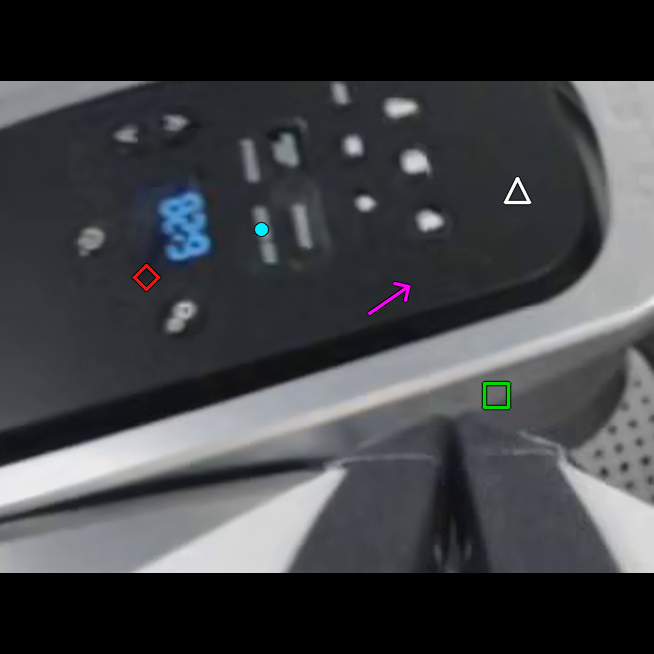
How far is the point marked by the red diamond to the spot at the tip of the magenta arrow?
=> ~61mm
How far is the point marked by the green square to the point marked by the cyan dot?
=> ~66mm
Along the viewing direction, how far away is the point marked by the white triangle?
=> ~271mm
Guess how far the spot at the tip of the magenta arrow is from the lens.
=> ~265mm
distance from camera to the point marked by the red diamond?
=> ~279mm
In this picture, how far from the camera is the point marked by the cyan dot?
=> ~276mm
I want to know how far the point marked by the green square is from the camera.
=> ~273mm
